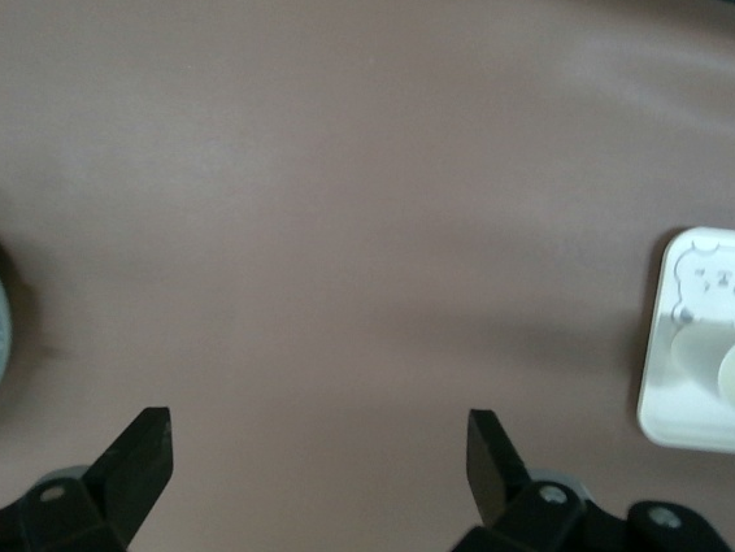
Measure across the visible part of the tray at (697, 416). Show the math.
Real size ~ 22.8 cm
Edges: (699, 227), (699, 450)
Apparent size = 450 - 227 = 223 px
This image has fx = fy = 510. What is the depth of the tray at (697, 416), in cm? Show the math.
Depth = focal length * real size / apparent size = 510 * 22.8 / 223 = 52.1 cm
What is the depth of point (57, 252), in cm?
50.1
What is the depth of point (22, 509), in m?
0.101
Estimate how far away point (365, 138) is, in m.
0.492
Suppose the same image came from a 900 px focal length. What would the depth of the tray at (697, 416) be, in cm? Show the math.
Depth = focal length * real size / apparent size = 900 * 22.8 / 223 = 92.0 cm
